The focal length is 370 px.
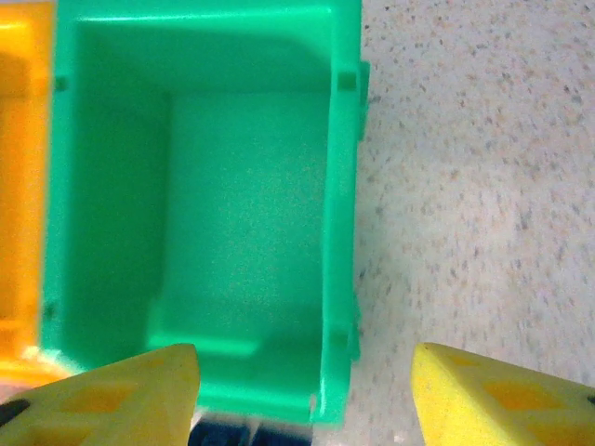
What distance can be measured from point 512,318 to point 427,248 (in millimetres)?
56

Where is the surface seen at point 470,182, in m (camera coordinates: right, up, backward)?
(0.091, 0.023, -0.192)

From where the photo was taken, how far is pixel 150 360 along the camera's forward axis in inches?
3.11

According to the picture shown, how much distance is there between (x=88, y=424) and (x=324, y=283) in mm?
82

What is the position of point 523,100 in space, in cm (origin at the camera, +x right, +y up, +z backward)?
(11.8, 6.6, -18.8)

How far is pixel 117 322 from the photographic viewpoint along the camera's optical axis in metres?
0.173

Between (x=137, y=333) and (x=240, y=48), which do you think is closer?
(x=240, y=48)

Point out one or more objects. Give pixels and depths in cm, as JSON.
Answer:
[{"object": "yellow bin", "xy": [19, 186], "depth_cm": 23.0}]

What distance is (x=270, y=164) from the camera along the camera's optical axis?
8.09 inches

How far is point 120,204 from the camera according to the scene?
171 mm

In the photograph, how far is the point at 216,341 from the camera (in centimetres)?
20.9

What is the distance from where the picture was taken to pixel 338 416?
0.499ft

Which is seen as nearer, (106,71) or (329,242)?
(329,242)

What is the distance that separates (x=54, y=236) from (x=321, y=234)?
123 mm

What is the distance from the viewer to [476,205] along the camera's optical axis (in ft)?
0.629

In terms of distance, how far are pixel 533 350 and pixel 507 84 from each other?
0.140 meters

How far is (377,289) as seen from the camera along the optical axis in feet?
0.655

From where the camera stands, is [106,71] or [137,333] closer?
[106,71]
